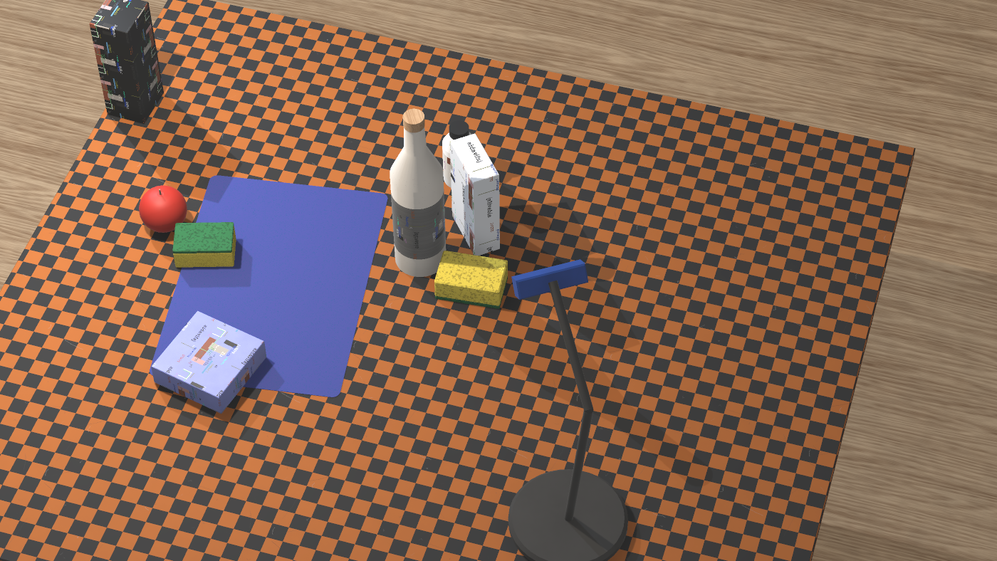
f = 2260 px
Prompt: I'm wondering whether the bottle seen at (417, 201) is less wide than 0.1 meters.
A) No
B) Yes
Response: B

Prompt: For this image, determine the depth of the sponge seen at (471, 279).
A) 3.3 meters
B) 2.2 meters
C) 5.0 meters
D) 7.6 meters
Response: A

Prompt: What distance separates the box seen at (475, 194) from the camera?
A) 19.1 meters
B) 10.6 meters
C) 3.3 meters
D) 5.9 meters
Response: C

